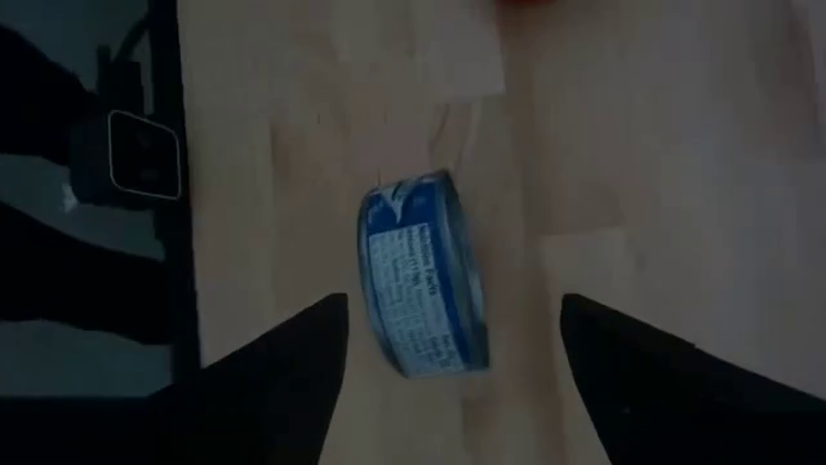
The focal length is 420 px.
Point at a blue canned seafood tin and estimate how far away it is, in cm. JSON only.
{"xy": [420, 277], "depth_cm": 12.7}
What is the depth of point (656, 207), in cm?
20.5
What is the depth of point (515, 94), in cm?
22.2
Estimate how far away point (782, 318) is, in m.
0.192
